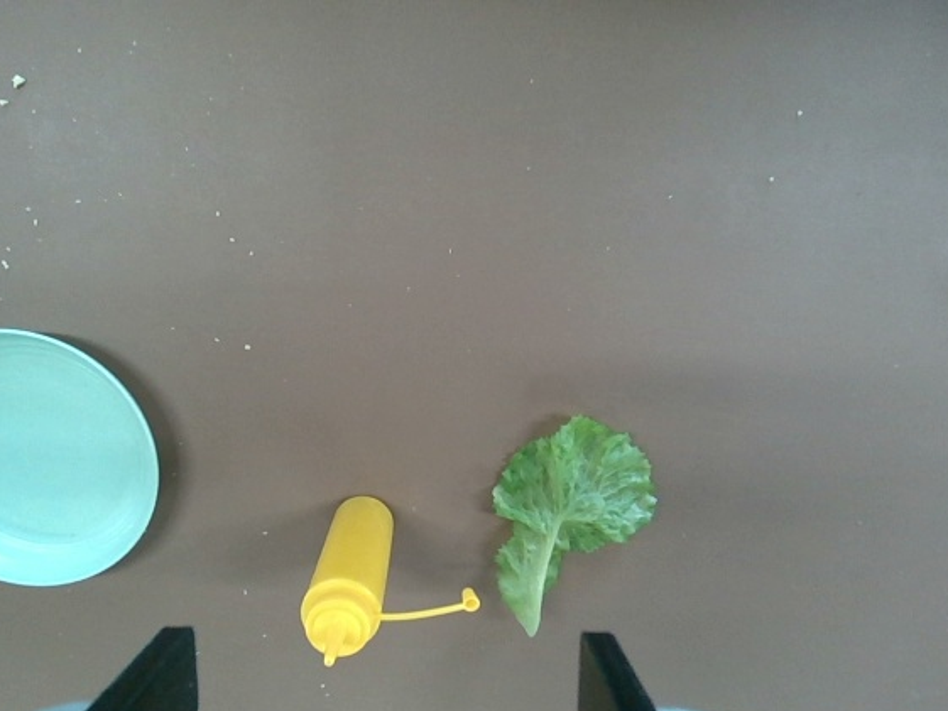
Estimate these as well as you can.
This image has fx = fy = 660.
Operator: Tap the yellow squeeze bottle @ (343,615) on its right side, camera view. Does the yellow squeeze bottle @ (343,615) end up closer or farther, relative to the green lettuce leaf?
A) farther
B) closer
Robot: A)
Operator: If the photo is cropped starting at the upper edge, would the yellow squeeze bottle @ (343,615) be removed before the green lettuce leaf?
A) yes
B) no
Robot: B)
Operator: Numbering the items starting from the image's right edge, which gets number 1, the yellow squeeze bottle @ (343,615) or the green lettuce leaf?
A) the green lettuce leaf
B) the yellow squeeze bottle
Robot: A)
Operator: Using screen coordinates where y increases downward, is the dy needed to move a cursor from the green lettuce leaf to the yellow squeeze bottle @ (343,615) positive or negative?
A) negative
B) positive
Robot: B)
